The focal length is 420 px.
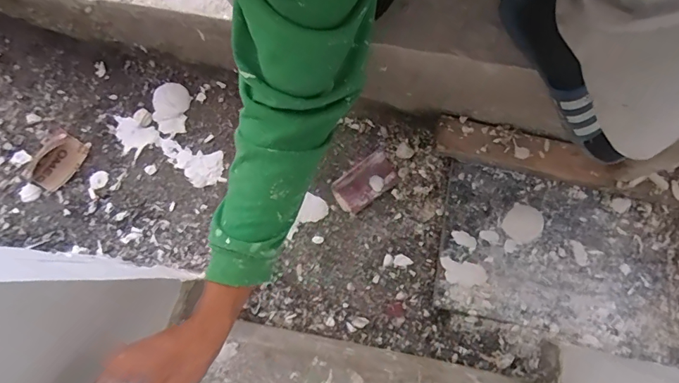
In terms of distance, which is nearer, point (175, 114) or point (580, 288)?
point (580, 288)

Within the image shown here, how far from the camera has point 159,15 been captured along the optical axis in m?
0.653

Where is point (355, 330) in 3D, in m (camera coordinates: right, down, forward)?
(0.030, 0.245, 0.749)

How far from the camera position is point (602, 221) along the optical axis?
765mm

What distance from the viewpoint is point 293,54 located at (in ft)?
1.085

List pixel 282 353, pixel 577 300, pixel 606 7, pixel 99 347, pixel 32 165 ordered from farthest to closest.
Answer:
pixel 32 165 > pixel 577 300 > pixel 282 353 > pixel 99 347 > pixel 606 7

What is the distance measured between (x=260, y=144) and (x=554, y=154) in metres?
0.592

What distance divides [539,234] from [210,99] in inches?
26.60

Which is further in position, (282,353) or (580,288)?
(580,288)

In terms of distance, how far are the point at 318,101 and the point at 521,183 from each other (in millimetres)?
542

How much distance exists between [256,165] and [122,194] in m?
0.515

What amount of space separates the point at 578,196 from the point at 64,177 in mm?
969

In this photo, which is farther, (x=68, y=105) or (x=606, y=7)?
(x=68, y=105)

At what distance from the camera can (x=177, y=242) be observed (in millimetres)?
789

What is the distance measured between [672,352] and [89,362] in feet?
2.825

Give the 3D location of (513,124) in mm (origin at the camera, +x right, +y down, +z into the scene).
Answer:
(322, -123, 754)

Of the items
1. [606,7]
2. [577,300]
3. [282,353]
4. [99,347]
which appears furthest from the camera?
[577,300]

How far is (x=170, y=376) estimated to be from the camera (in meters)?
0.380

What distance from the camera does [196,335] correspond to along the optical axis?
1.299ft

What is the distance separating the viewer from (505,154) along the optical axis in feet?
2.481

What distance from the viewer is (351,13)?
12.65 inches

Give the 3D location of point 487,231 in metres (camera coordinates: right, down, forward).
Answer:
(0.272, 0.073, 0.754)

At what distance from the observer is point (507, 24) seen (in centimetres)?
58.3
